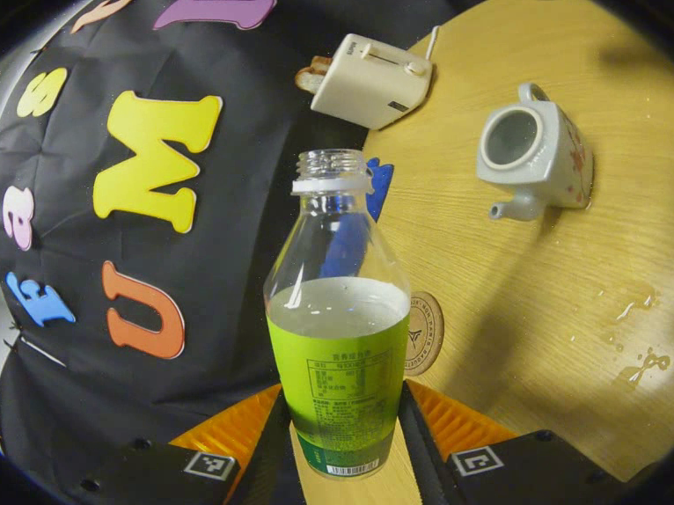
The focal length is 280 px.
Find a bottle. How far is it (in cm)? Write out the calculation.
Position in the image: (337, 286)
Edges: (267, 314), (408, 314)
Apparent size = 408 − 267 = 141 px
Actual size ≈ 5.1 cm
Distance = focal length × actual size ÷ apparent size = 280 × 5.1 ÷ 141 = 10.1 cm
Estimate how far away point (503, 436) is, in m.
0.073
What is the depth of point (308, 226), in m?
0.098
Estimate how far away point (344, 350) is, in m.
0.087
